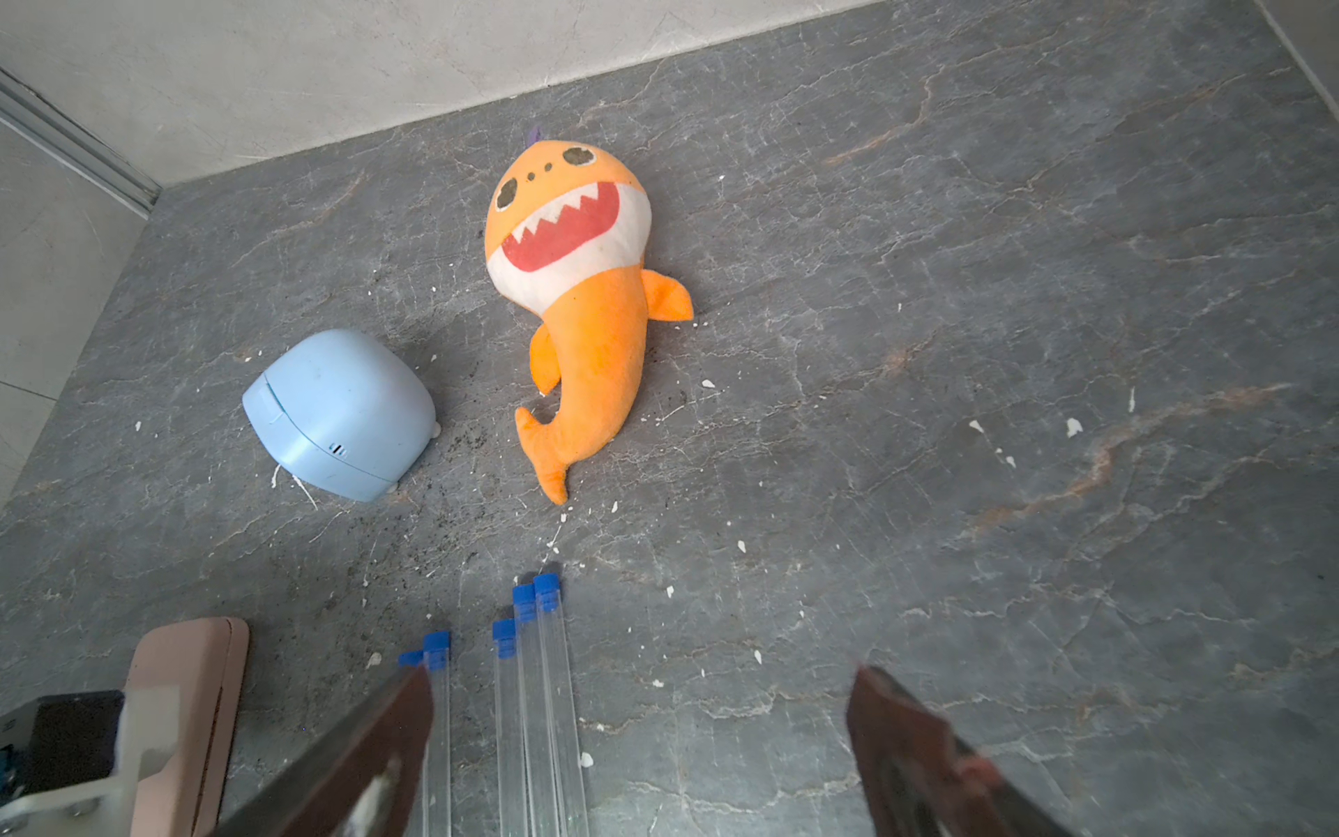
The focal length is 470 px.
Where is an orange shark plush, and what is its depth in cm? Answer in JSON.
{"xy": [569, 213], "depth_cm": 29.5}
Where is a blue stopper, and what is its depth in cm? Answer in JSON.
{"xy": [546, 582], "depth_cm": 29.5}
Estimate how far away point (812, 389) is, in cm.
30.8
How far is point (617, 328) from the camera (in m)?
0.295
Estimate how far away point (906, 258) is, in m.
0.324
